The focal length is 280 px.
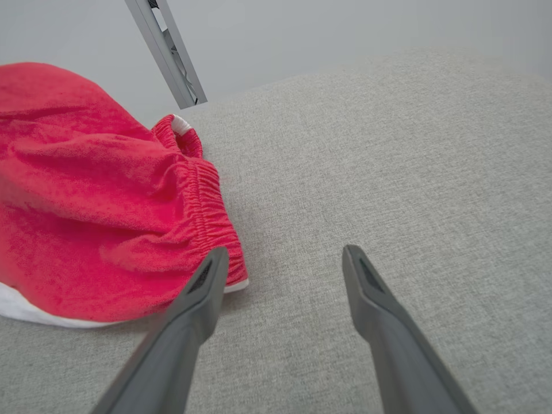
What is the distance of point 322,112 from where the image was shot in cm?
27.9

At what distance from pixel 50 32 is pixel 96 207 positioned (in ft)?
1.995

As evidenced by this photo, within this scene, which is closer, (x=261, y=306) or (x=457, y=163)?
(x=261, y=306)

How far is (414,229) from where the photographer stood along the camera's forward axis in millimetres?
161

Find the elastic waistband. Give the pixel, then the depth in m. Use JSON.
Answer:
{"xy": [207, 212], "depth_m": 0.154}

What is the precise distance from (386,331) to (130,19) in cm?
69.0

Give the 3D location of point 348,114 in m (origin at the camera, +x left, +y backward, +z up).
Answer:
(-0.067, -0.265, 0.084)

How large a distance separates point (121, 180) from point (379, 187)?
0.157 m

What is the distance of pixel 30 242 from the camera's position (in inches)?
6.26

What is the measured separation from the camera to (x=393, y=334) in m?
0.066

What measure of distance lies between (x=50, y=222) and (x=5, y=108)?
2.60 inches

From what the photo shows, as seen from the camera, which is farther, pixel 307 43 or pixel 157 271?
pixel 307 43

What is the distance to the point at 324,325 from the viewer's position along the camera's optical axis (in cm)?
13.3

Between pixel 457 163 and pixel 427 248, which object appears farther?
pixel 457 163

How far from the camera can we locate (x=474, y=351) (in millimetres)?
112

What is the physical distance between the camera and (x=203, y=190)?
15.8 centimetres

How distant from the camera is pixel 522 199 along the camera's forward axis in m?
0.162

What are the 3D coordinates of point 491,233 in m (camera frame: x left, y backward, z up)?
(-0.119, -0.150, -0.014)
